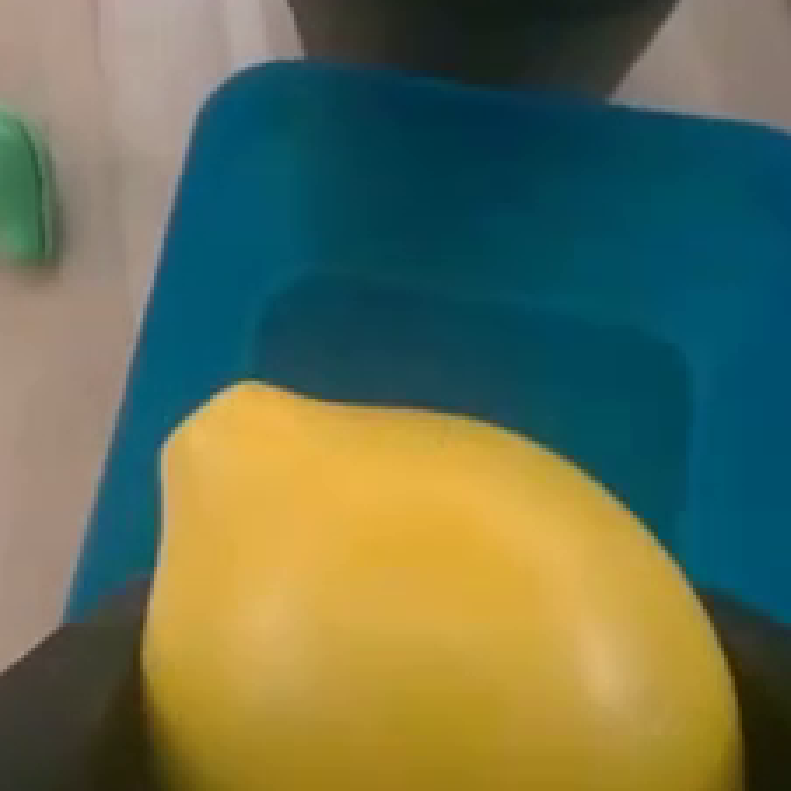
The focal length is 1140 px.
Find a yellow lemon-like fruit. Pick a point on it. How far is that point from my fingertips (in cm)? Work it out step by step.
Where the fingertips would meet: at (400, 658), depth ≈ 10.9 cm
Yellow lemon-like fruit: at (446, 698), depth ≈ 7.7 cm
Forward = object depth − fingertip depth = 7.7 − 10.9 = -3.2 cm
Right of the fingertips ≈ 0.0 cm
Down from the fingertips ≈ -0.3 cm
Total distance = √(forward² + right² + down²) = √((-3.2)² + 0.0² + (-0.3)²) = 3.2 cm
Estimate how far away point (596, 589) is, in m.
0.080
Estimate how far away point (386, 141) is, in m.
0.246
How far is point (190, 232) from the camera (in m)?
0.226
